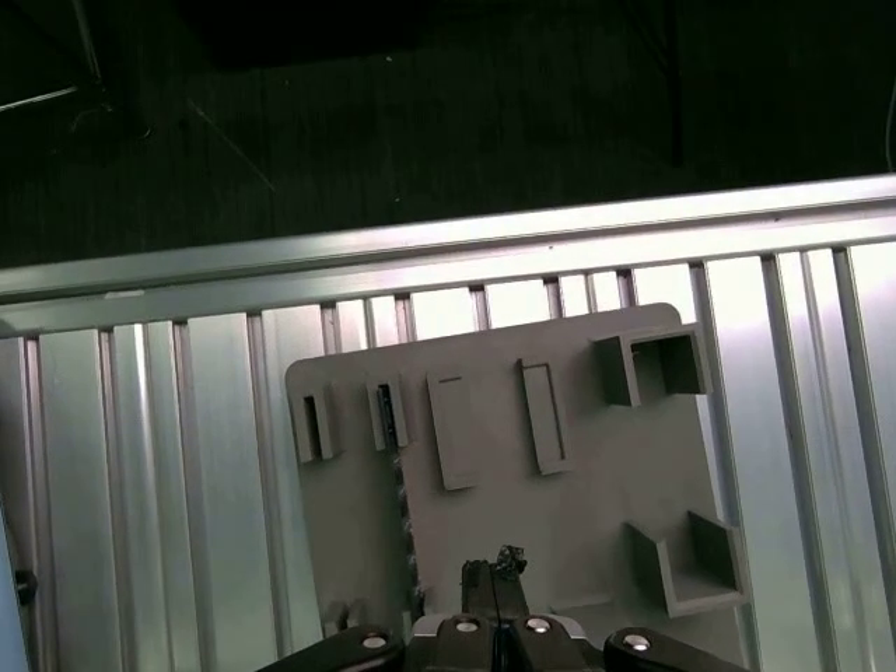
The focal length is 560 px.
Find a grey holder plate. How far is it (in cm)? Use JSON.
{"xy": [549, 437], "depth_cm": 27.4}
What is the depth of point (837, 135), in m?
1.098
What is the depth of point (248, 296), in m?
0.293
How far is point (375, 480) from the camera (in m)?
0.281
